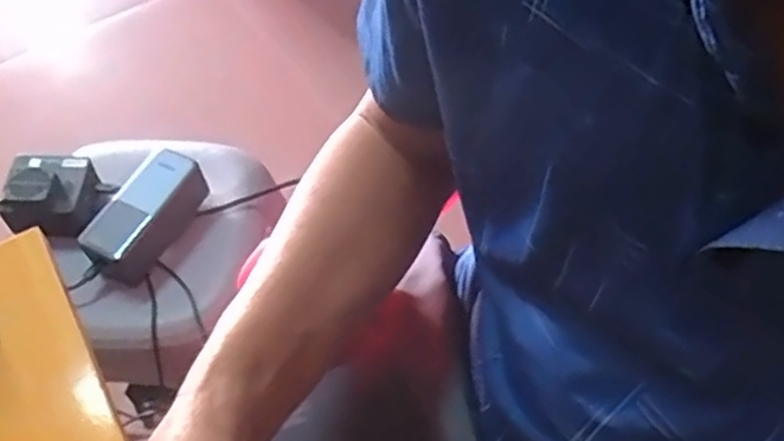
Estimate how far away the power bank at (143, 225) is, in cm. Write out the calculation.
Opposite edges: (197, 162), (102, 273)
Real size ≈ 14.5 cm
Apparent size = √((197 − 102)² + (273 − 162)²) = 146 px
Focal length ≈ 740 px
Depth = focal length × real size ÷ apparent size = 740 × 14.5 ÷ 146 = 73.5 cm
